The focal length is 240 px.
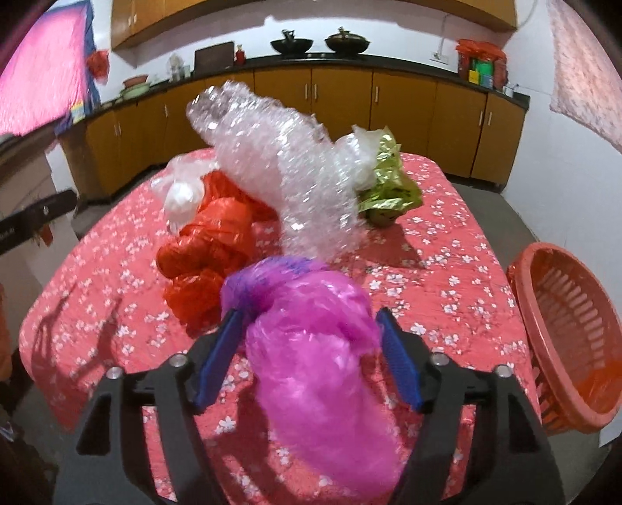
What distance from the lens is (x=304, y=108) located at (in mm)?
1343

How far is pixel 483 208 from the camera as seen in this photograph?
123.5 cm

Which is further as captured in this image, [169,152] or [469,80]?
[169,152]

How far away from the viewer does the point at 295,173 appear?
0.153 m

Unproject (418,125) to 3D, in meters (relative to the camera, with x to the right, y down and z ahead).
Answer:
(0.700, -0.825, 1.273)

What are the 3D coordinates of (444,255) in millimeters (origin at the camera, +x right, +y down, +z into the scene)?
(130, 2, 206)

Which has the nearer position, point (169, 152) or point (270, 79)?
point (270, 79)

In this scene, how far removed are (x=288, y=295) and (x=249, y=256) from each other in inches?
3.02

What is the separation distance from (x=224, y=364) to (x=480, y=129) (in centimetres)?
182.6

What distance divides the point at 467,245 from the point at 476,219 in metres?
1.241

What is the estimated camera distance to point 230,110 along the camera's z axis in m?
0.158

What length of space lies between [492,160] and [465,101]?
483mm

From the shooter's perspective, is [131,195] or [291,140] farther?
[131,195]

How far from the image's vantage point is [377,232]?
9.17 inches

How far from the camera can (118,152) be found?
1.343 metres

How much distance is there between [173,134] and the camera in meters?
1.549

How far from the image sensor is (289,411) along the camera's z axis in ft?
0.226

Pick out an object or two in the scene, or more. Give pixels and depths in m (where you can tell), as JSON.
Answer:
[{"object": "purple bag", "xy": [311, 369], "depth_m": 0.080}, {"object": "green-gold wrapper", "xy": [389, 187], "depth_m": 0.174}, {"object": "orange basket", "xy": [568, 330]}]
